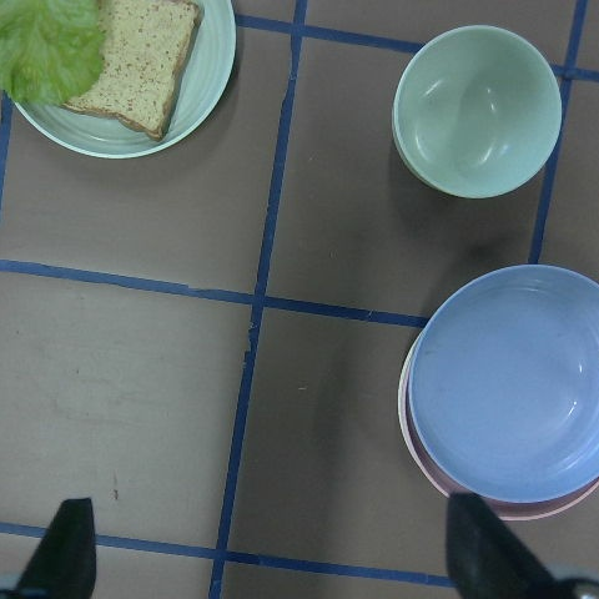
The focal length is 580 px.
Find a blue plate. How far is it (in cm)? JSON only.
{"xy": [513, 386], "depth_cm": 52.6}
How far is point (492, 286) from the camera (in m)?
0.495
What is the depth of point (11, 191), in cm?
51.3
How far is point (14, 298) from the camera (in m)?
0.520
